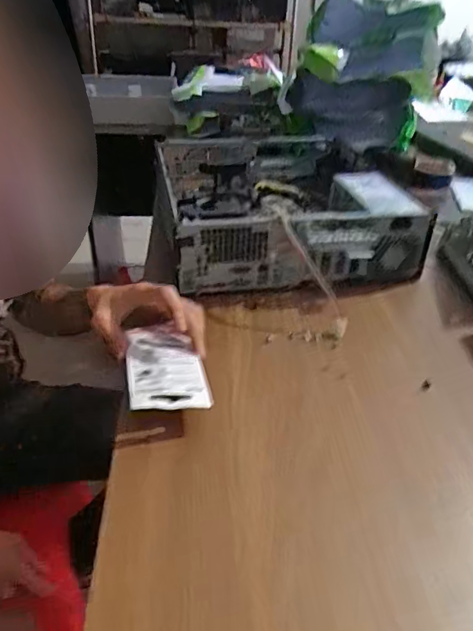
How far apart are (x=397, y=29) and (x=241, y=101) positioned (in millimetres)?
373

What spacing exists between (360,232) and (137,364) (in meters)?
0.321

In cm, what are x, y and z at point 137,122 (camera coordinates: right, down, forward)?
(-25.6, -50.1, 128.9)

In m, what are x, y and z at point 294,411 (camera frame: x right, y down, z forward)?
(0.055, 0.091, 0.470)

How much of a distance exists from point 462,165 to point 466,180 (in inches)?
1.74

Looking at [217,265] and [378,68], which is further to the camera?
[378,68]

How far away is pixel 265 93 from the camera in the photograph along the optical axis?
1147 millimetres

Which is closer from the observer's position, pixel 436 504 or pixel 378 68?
pixel 436 504

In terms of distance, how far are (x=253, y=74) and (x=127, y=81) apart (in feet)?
1.496

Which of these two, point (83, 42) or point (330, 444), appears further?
point (83, 42)

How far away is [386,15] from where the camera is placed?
95.2 cm

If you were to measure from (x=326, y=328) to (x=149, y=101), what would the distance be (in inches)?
35.93

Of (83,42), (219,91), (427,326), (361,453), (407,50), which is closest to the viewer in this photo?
(361,453)

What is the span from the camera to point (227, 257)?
0.616 meters

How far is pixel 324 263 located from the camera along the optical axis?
635 millimetres

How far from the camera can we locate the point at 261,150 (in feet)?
3.100

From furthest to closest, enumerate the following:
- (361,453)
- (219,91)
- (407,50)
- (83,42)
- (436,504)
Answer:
(83,42), (219,91), (407,50), (361,453), (436,504)

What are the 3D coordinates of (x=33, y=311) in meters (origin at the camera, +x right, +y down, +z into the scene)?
(-0.277, -0.005, 0.677)

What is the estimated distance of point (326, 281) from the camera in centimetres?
64.8

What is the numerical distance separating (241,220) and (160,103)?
77.8 cm

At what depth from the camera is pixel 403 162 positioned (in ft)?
3.191

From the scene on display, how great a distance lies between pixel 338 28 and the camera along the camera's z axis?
958 millimetres

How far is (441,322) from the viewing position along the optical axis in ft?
2.036
